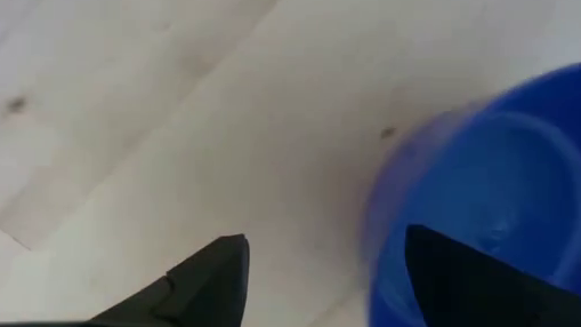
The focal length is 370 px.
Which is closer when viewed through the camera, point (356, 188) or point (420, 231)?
point (420, 231)

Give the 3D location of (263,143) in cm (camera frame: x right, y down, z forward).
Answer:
(-0.9, -0.7, 12.5)

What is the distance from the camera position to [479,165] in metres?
0.125

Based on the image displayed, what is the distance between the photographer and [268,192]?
5.06 inches

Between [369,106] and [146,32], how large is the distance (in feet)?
0.244

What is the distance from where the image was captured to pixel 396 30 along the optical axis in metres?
0.121

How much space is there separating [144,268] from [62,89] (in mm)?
64

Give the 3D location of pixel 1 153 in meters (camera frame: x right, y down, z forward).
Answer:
(-0.090, -0.003, 0.114)

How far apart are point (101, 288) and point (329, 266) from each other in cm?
8.2

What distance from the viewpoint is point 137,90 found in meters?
0.115

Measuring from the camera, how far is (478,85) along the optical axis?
0.130 m

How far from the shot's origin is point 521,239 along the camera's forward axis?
0.132 m

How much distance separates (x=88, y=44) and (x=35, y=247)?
0.069 m

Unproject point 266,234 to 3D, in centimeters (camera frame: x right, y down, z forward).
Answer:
(-0.9, 2.6, 13.1)

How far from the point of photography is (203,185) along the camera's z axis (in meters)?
0.125

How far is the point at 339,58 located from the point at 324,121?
2.1 cm

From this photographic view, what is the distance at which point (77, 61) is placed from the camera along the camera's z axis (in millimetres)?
110

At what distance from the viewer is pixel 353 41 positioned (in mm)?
121

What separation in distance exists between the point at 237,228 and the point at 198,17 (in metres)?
0.069

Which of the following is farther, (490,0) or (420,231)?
(490,0)
